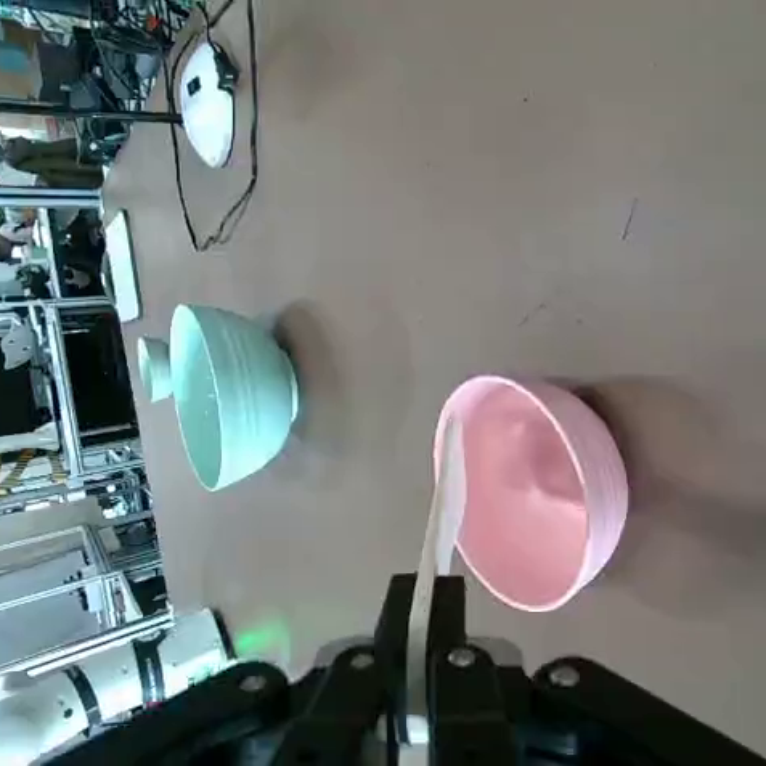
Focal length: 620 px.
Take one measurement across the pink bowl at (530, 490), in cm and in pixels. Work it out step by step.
Physical size ≈ 11.4 cm
Opposite edges: (531, 383), (531, 611)
Apparent size = 611 − 383 = 228 px
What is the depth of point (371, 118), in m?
0.47
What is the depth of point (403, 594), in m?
0.14
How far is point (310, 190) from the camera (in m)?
0.58
